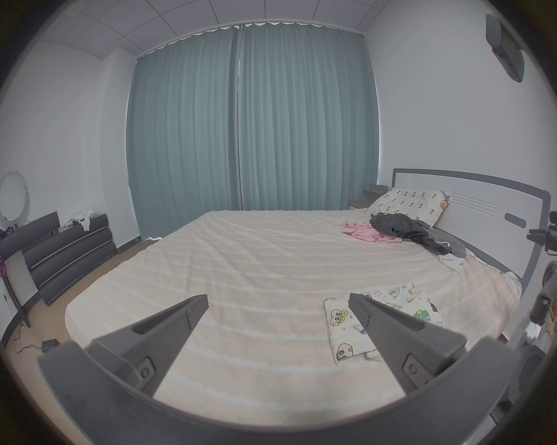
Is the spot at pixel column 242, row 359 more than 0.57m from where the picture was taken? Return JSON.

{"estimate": false}

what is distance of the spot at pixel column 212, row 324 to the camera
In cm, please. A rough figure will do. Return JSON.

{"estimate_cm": 31}

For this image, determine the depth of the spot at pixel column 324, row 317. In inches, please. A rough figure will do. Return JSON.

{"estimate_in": 13}

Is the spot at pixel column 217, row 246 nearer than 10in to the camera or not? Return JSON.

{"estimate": false}

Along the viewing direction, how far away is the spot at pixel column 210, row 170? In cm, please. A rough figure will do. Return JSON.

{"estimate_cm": 158}

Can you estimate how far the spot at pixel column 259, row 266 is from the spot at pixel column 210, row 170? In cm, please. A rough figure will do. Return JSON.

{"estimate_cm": 145}

